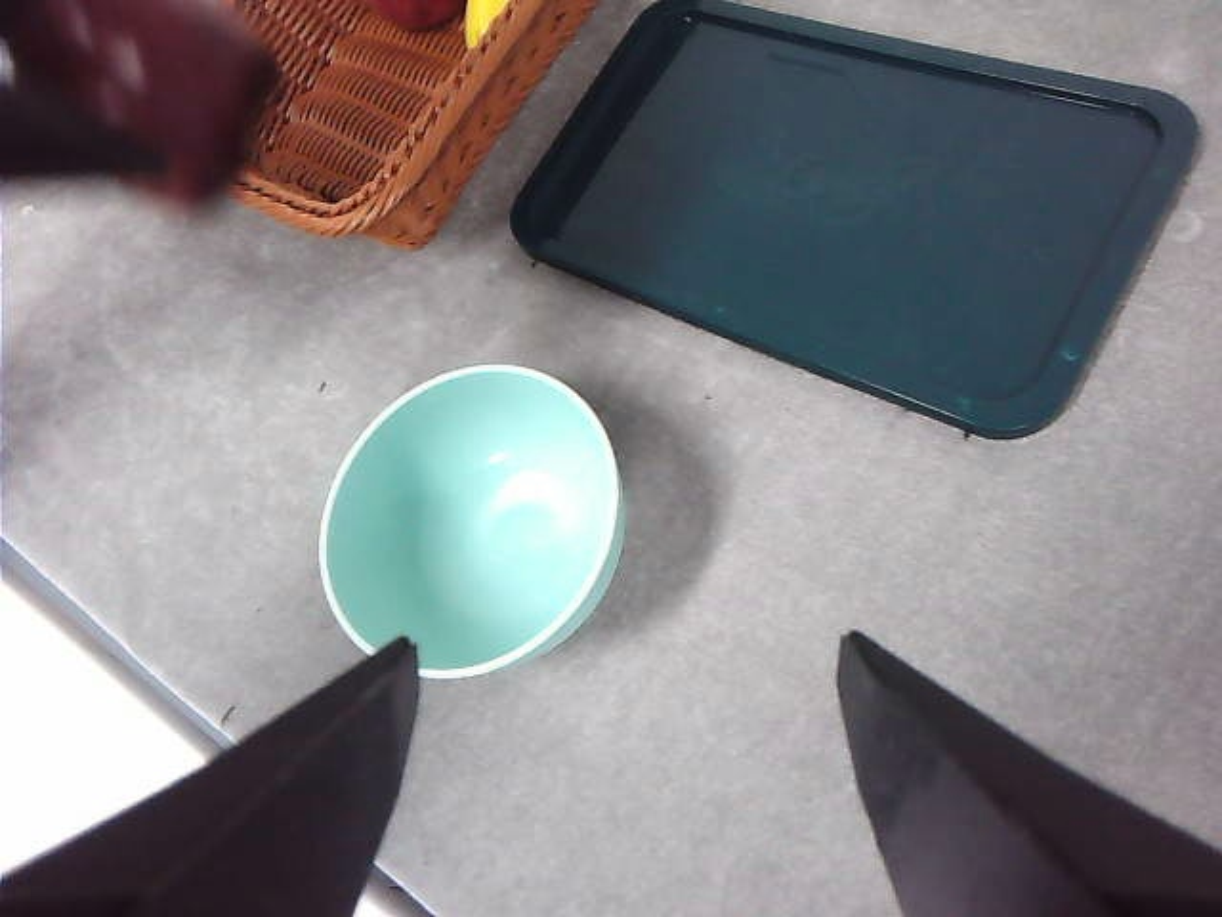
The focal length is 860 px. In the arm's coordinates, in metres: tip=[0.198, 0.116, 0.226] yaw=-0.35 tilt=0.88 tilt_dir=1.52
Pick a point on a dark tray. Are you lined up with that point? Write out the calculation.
Dark tray: at (860, 213)
Going straight down, the gripper lands at: (821, 796)
Error right in the image ≈ 0.040 m
Error up in the image ≈ 0.233 m
Image right, in the arm's axes = (cos(yaw), sin(yaw)) = (cos(-0.35), sin(-0.35)) = (0.939, -0.343)
Image up, in the arm's axes = (-sin(yaw), cos(yaw)) = (0.343, 0.939)
Move = error right × image right + error up × image up = 0.040 × (0.939, -0.343) + 0.233 × (0.343, 0.939) = (0.117, 0.205) m
Target = tip + move = (0.198, 0.116) + (0.117, 0.205) = (0.315, 0.321) m
Length of the move = √(0.117² + 0.205²) = 0.236 m
Lined up (within 0.02 m)? 0.236 ≥ 0.02, so no
